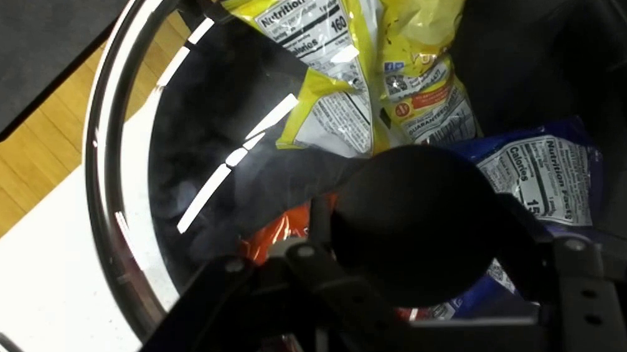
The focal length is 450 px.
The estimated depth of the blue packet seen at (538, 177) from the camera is 9.3 in.
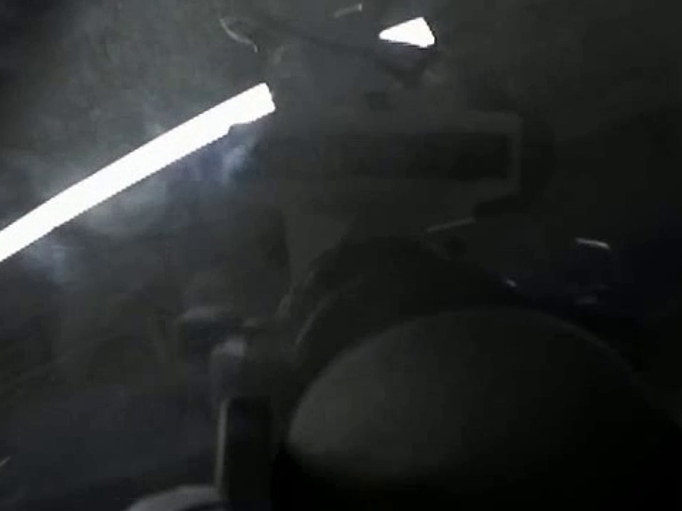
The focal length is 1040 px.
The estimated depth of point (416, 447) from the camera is 5.8 in.
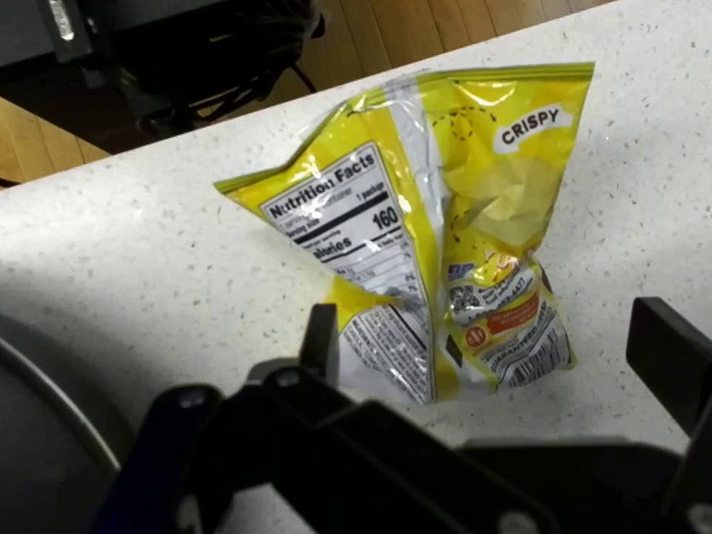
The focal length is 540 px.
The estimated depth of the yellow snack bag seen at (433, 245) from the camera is 6.6 in.
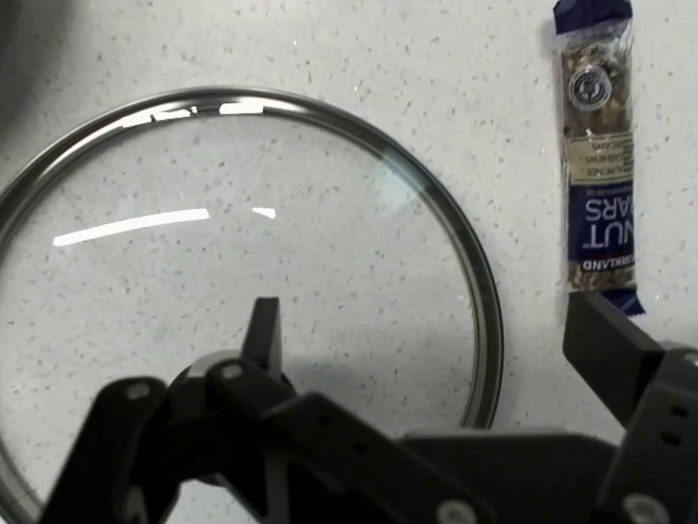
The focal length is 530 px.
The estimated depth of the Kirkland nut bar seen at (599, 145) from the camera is 10.5 in.
